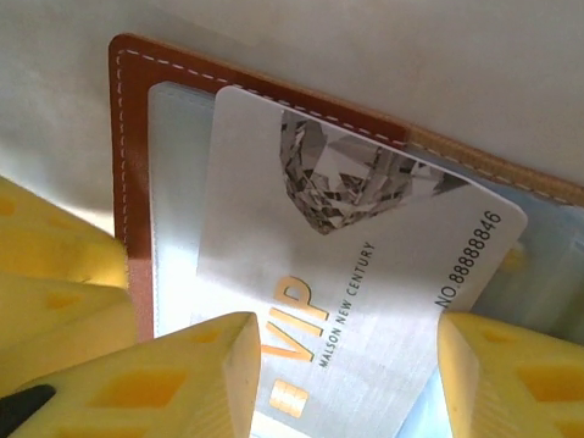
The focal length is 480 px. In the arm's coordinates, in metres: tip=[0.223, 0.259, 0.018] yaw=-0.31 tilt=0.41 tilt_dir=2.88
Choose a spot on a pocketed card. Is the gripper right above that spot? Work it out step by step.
Pocketed card: at (341, 238)
Spot straight below the gripper: (360, 318)
Gap right in the image ≈ -0.004 m
Gap up in the image ≈ 0.019 m
Image right, in the arm's axes = (cos(yaw), sin(yaw)) = (cos(-0.31), sin(-0.31)) = (0.952, -0.305)
Image up, in the arm's axes = (-sin(yaw), cos(yaw)) = (0.305, 0.952)
Move = gap right × image right + gap up × image up = -0.004 × (0.952, -0.305) + 0.019 × (0.305, 0.952) = (0.002, 0.019) m
Target = tip + move = (0.223, 0.259) + (0.002, 0.019) = (0.225, 0.278) m
Distance to move = √(0.002² + 0.019²) = 0.019 m
Lined up (within 0.02 m)? 0.019 < 0.02, so yes
